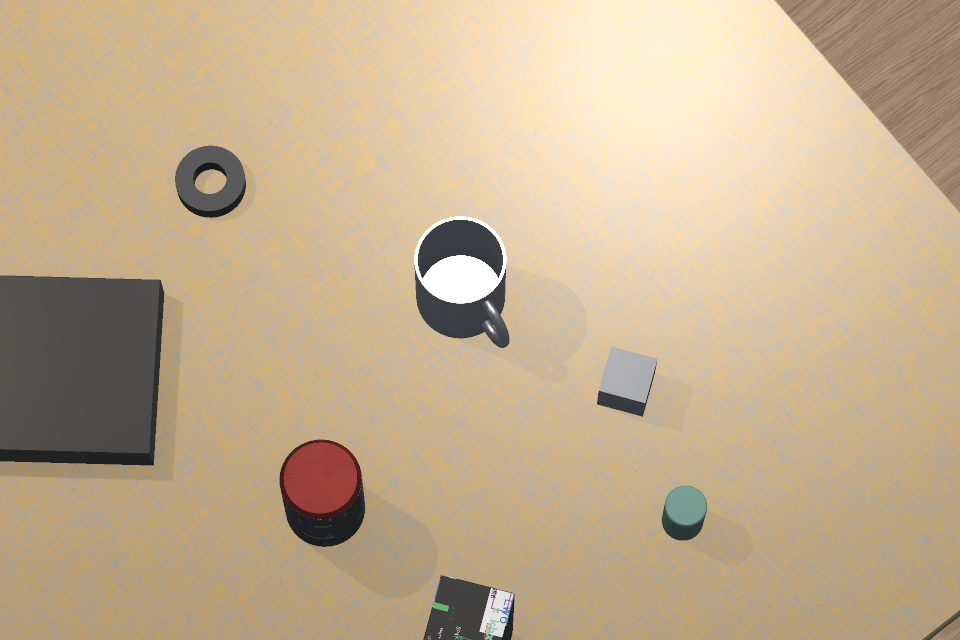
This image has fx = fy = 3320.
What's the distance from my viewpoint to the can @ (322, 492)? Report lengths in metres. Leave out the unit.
2.97
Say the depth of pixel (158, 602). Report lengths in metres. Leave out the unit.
3.05
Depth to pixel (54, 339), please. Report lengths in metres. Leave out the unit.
3.09
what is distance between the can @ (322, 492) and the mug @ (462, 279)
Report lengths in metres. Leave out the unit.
0.29
